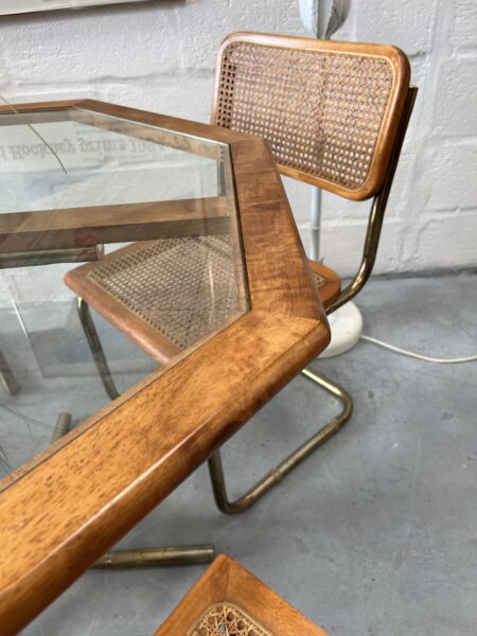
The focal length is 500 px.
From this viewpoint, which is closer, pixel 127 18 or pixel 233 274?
pixel 233 274

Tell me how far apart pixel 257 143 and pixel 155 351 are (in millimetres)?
463

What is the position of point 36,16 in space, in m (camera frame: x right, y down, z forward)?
(-0.49, -0.74, 1.21)

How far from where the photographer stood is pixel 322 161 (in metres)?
0.94

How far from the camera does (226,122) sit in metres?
1.05

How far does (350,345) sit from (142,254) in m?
0.93

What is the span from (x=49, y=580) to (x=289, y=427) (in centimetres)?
101

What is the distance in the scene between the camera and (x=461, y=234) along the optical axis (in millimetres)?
1652

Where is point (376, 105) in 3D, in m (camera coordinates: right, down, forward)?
(0.23, -0.35, 0.83)

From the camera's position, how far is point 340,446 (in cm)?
117

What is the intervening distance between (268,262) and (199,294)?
0.27ft

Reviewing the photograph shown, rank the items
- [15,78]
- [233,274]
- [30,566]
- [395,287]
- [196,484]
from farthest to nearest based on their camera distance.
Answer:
[395,287]
[15,78]
[196,484]
[233,274]
[30,566]

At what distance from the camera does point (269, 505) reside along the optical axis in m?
1.06

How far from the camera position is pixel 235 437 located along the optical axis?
1208mm

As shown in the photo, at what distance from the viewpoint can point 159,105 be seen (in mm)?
1365

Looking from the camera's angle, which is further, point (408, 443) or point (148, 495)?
point (408, 443)

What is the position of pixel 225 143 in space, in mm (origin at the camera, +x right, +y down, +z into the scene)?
(-20, -268, 764)

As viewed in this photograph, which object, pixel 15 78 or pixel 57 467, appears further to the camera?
pixel 15 78

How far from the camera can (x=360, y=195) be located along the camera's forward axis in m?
0.88

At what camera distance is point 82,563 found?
0.26 m

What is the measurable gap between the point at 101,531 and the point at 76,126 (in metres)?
0.82

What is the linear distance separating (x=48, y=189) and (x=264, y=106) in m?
0.47

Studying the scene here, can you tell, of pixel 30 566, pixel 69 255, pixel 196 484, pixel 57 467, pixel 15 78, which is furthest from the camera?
pixel 15 78
